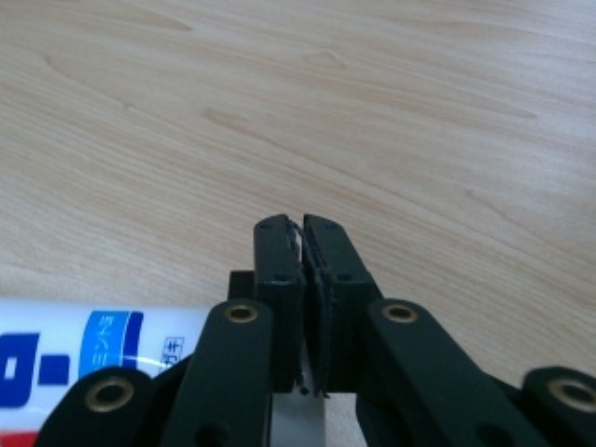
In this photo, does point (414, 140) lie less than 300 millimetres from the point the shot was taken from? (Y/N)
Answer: Y.
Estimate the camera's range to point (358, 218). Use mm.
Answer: 160 millimetres.
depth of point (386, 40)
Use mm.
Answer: 222 millimetres.
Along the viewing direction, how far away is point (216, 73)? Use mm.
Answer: 196 millimetres.
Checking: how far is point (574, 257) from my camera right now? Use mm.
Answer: 161 millimetres.
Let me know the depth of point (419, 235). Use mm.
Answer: 159 millimetres.
